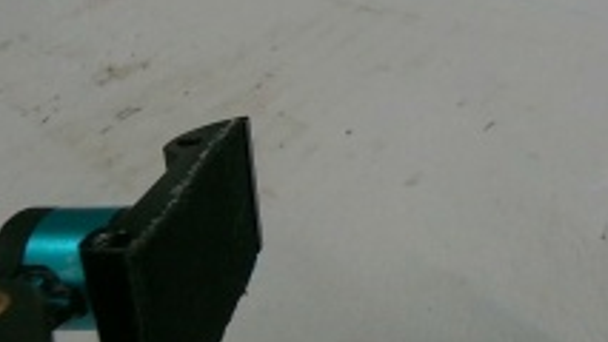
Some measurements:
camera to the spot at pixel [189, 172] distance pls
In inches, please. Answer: 3 inches.
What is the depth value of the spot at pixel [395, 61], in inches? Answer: 9 inches.
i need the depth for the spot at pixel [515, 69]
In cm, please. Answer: 20 centimeters.
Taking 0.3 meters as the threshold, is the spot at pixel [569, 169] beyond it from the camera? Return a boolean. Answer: False
